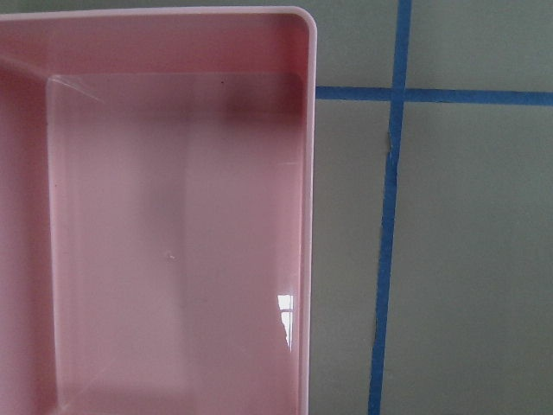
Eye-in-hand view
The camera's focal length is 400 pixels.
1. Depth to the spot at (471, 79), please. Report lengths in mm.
312 mm
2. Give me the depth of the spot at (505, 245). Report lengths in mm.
320 mm
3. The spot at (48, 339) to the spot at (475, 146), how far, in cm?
40.2 cm
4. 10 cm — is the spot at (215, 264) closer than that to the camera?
Nope
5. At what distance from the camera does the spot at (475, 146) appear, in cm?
31.6 cm
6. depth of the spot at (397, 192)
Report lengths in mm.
325 mm
